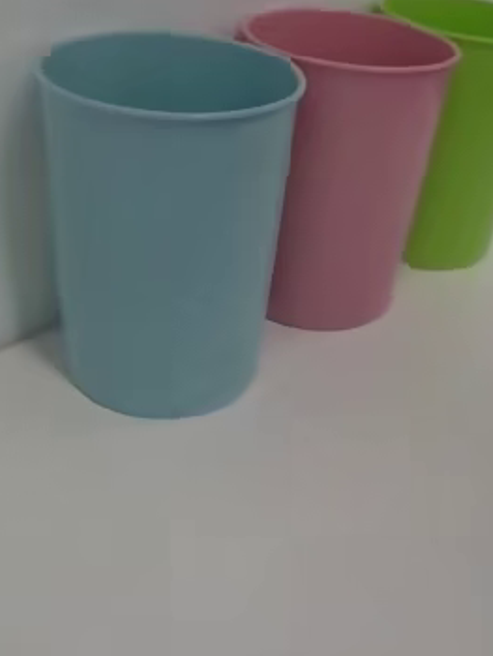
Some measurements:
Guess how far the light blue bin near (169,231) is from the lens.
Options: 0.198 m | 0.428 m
0.428 m

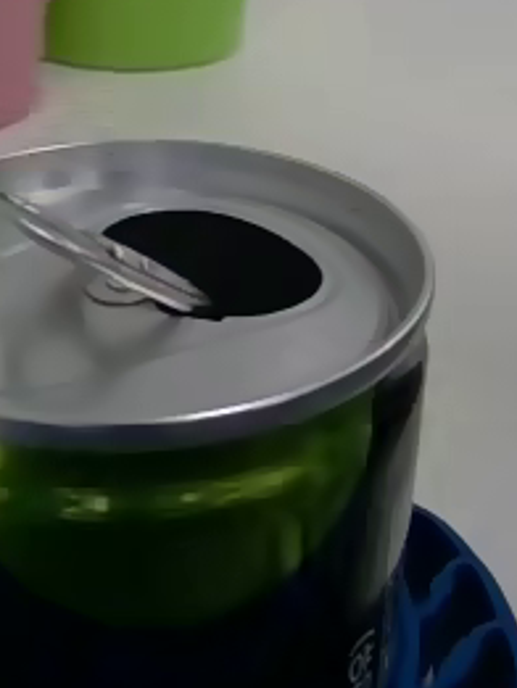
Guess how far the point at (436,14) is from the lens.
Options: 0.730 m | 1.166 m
0.730 m

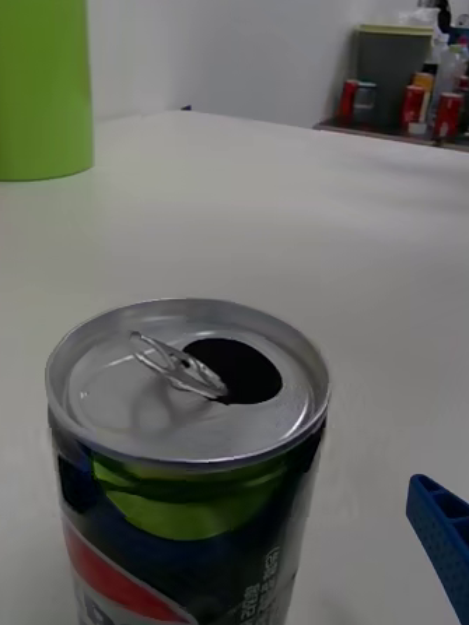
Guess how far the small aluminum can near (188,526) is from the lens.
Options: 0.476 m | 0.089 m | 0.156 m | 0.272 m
0.089 m

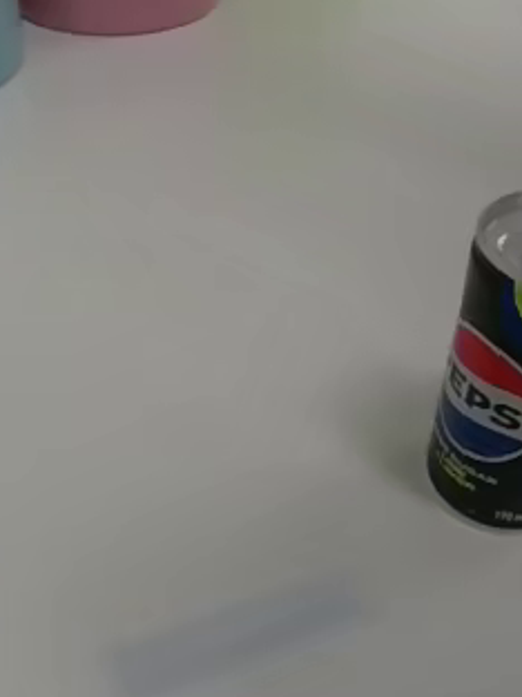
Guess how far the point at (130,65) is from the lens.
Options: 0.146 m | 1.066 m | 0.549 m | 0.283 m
0.549 m

